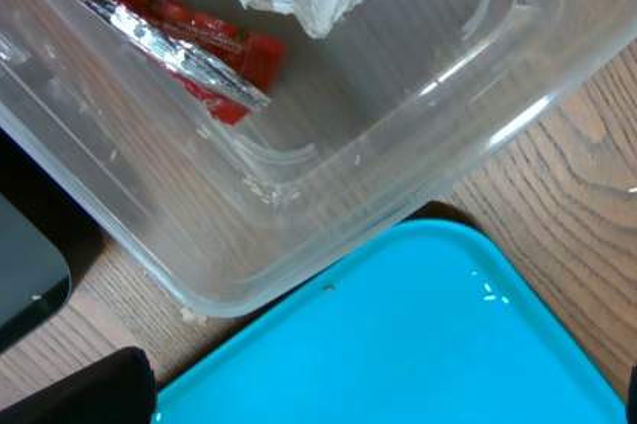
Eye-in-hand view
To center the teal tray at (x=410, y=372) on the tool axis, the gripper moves 0.01m right and 0.15m down.
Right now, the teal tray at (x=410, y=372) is 0.21m from the gripper tips.
